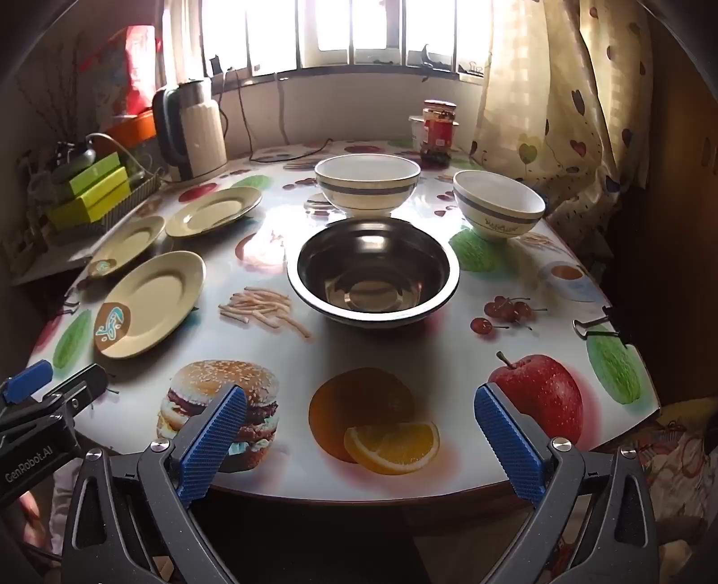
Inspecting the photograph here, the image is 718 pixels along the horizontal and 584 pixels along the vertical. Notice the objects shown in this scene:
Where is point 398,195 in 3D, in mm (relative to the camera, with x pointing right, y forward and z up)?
(37, 245, 104)

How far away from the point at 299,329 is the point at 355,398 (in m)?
0.07

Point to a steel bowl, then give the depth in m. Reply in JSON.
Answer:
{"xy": [374, 273], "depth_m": 0.244}

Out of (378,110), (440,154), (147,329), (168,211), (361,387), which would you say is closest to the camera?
(361,387)

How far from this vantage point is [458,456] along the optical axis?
0.447ft

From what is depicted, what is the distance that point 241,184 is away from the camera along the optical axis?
43.6cm

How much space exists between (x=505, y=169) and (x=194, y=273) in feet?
2.22

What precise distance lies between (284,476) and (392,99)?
0.80 m

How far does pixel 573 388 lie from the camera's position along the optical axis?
0.510ft

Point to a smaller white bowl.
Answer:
[497, 204]

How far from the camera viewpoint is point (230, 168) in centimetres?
53.0

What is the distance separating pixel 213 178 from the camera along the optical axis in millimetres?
492

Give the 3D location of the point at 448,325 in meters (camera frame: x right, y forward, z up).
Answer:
(0.070, 0.206, -0.016)

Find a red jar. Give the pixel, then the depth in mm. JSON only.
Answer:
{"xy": [439, 128], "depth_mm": 437}

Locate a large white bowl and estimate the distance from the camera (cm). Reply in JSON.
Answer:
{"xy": [366, 183], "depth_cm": 22.9}

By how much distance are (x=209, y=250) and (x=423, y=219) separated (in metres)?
0.26

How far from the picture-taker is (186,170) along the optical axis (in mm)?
451

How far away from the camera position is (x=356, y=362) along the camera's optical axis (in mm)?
186

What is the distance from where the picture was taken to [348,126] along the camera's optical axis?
641 millimetres

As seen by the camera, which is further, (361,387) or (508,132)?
(508,132)

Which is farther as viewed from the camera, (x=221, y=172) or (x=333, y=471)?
(x=221, y=172)
